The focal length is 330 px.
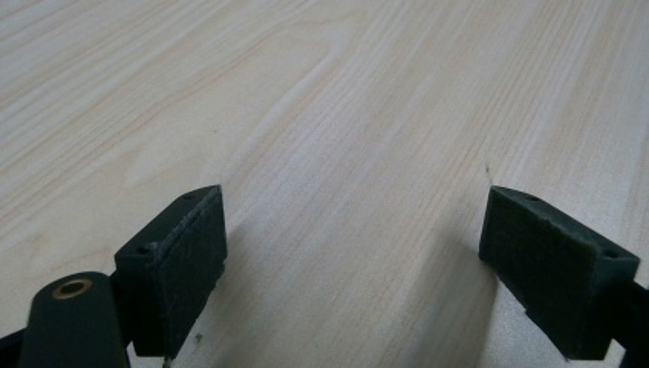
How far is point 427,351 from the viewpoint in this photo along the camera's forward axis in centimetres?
9.1

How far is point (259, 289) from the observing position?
0.323ft

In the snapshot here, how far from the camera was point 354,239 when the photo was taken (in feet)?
0.347

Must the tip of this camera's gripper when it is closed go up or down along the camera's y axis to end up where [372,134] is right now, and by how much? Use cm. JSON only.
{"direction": "up", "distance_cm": 2.6}

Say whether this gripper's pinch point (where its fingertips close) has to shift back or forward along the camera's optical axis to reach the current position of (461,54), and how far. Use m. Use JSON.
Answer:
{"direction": "forward", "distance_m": 0.033}

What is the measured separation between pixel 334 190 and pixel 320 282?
0.102 ft

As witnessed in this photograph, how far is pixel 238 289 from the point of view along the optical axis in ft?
0.322

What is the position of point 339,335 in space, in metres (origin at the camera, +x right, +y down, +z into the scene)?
(0.004, 0.042, 0.093)

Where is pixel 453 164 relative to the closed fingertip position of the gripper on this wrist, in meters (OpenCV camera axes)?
(0.037, -0.014, 0.006)

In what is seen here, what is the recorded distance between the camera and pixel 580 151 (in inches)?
4.82

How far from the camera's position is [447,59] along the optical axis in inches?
5.72

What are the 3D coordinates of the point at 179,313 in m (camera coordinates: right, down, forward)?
(-0.029, 0.026, 0.066)

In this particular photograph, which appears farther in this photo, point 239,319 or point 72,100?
point 72,100

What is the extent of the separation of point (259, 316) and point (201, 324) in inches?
0.65

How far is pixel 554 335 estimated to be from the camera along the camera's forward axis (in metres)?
0.069

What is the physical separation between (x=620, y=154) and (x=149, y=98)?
18.2 cm

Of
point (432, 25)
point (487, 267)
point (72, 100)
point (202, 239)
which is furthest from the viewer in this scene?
point (432, 25)

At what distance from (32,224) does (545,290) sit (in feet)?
0.485

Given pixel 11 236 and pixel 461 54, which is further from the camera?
pixel 461 54

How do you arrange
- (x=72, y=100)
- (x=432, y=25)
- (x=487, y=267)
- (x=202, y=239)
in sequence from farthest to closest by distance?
(x=432, y=25)
(x=72, y=100)
(x=487, y=267)
(x=202, y=239)

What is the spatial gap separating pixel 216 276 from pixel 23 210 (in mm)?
78

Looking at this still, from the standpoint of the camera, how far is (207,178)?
0.116m

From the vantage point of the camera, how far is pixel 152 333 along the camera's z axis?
62mm

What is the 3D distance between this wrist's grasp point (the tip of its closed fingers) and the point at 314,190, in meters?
0.014

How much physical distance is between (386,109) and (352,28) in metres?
0.050

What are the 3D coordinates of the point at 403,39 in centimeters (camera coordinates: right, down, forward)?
(3.6, -6.6, 15.1)

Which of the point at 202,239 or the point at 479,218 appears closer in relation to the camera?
the point at 202,239
